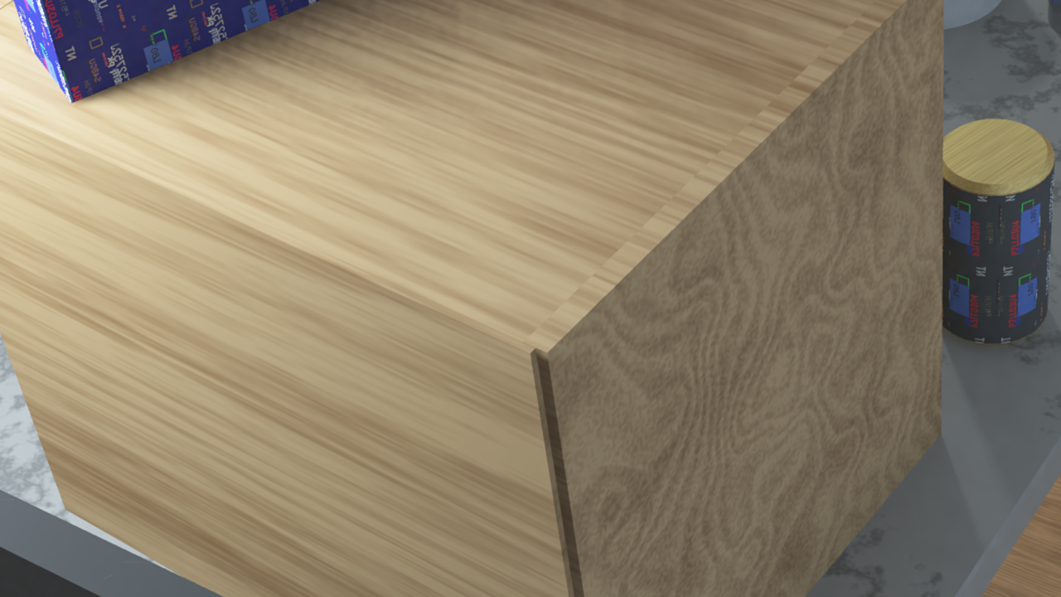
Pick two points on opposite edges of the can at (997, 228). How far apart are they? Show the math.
Actual size ≈ 13.2 cm
Endpoints: (995, 344), (999, 120)
Size in pixels = √((999 − 995)² + (344 − 120)²) = 224 px
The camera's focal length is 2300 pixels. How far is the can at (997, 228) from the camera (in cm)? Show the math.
Distance = focal length × actual size / size in pixels = 2300 × 13.2 / 224 = 135.5 cm
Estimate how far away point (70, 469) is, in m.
1.290
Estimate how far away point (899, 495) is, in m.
1.265
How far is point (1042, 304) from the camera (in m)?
1.334
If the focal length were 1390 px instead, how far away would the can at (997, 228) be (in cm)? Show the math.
Distance = focal length × actual size / size in pixels = 1390 × 13.2 / 224 = 81.9 cm
